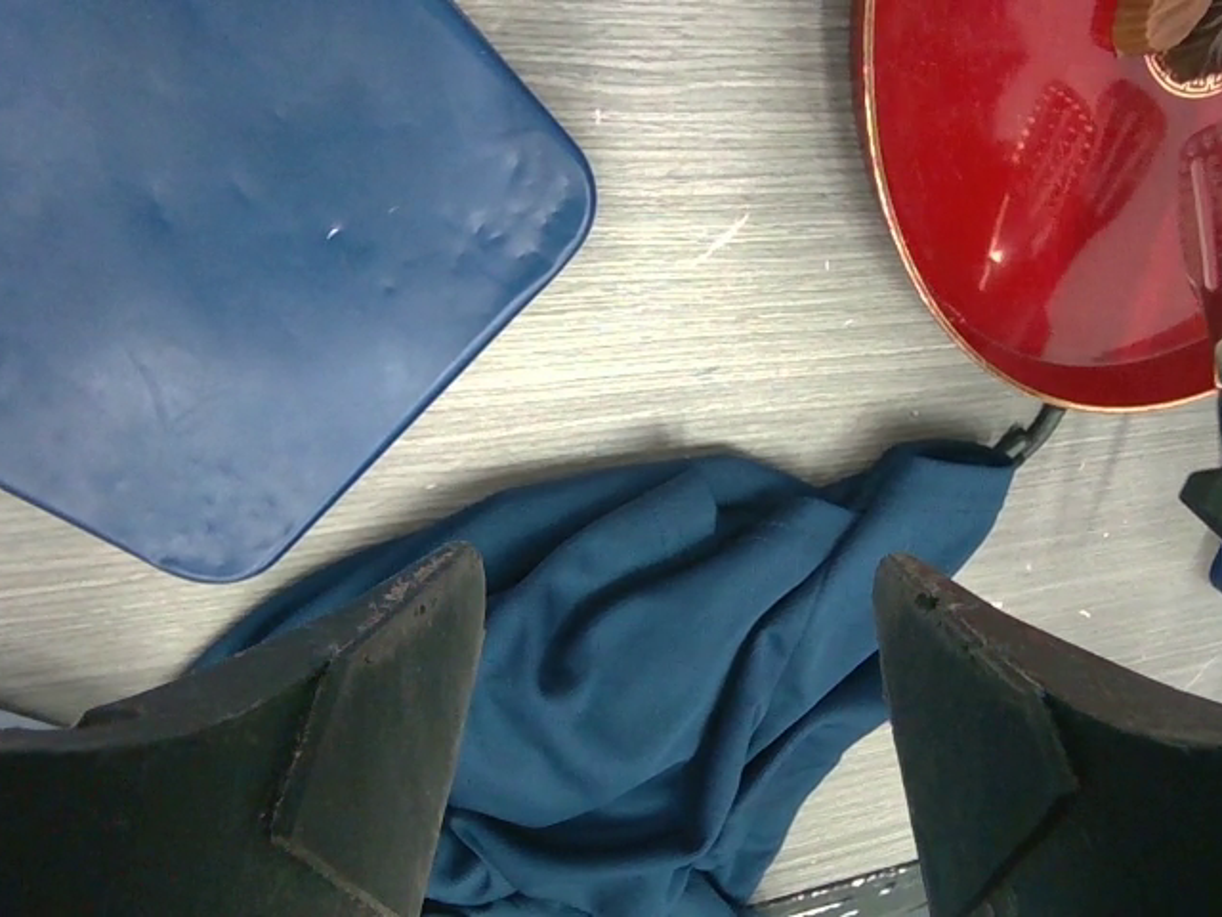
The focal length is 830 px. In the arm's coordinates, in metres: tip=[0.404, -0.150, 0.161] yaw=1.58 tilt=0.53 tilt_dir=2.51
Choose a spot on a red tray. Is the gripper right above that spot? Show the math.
Red tray: at (1024, 128)
Where the gripper would land: (539, 336)
Error right in the image ~ 0.174 m
Error up in the image ~ 0.060 m
Image right, in the arm's axes = (cos(yaw), sin(yaw)) = (cos(1.58), sin(1.58)) = (-0.009, 1.000)
Image up, in the arm's axes = (-sin(yaw), cos(yaw)) = (-1.000, -0.009)
Move = error right * image right + error up * image up = 0.174 * (-0.009, 1.000) + 0.060 * (-1.000, -0.009) = (-0.062, 0.173) m
Goal = tip + move = (0.404, -0.150) + (-0.062, 0.173) = (0.342, 0.023) m
Distance to move = sqrt((-0.062)**2 + 0.173**2) = 0.184 m
Lined up (within 0.02 m)? 0.184 >= 0.02, so no
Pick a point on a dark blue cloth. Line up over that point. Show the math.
Dark blue cloth: at (674, 702)
Where the gripper would land: (539, 336)
Error right in the image ~ 0.033 m
Error up in the image ~ -0.129 m
Image right, in the arm's axes = (cos(yaw), sin(yaw)) = (cos(1.58), sin(1.58)) = (-0.009, 1.000)
Image up, in the arm's axes = (-sin(yaw), cos(yaw)) = (-1.000, -0.009)
Move = error right * image right + error up * image up = 0.033 * (-0.009, 1.000) + (-0.129) * (-1.000, -0.009) = (0.129, 0.034) m
Goal = tip + move = (0.404, -0.150) + (0.129, 0.034) = (0.533, -0.116) m
Distance to move = sqrt(0.129**2 + 0.034**2) = 0.133 m
Lined up to begin with (within 0.02 m)? 0.133 >= 0.02, so no
